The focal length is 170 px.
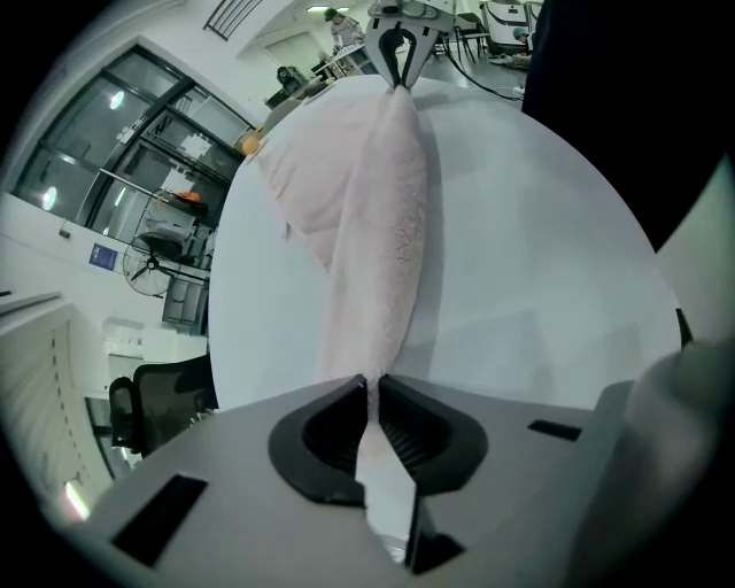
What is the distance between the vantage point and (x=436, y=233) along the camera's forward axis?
127mm

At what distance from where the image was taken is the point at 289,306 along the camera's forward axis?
0.19 meters

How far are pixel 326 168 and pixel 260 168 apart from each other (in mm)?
356

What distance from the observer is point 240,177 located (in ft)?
1.62

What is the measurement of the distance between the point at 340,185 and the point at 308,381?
224 millimetres

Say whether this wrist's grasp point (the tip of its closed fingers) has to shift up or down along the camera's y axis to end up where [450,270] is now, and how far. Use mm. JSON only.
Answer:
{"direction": "up", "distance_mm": 69}

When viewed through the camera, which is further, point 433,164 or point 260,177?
point 260,177

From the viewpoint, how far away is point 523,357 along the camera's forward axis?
0.280 ft

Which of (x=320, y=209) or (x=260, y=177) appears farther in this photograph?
(x=260, y=177)

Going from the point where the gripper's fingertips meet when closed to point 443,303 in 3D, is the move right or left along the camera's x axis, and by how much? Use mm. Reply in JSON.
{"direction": "right", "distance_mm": 46}

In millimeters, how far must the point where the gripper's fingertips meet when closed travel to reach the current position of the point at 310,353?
83

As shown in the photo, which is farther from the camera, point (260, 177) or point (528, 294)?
point (260, 177)

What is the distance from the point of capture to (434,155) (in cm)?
14.5

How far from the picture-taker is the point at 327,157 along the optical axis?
0.22 meters

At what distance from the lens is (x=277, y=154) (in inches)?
13.74

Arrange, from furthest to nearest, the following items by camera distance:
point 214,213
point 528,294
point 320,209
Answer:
point 214,213
point 320,209
point 528,294

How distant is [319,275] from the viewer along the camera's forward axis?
175 millimetres

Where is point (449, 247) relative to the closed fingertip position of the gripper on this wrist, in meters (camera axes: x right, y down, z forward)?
(0.054, -0.087, 0.013)

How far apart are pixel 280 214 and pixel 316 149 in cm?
13.7

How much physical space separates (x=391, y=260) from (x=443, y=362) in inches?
3.28

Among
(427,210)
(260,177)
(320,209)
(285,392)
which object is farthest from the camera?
(260,177)

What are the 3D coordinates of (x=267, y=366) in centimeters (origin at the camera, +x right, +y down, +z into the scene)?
(-12.6, 9.4, 18.7)

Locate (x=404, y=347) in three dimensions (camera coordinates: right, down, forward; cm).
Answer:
(2.6, 4.0, 12.0)

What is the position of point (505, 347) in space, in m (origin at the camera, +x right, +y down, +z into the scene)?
(0.090, 0.036, 0.092)

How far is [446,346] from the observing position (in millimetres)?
110

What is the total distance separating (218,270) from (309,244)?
0.33 m

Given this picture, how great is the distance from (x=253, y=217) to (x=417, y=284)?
0.35m
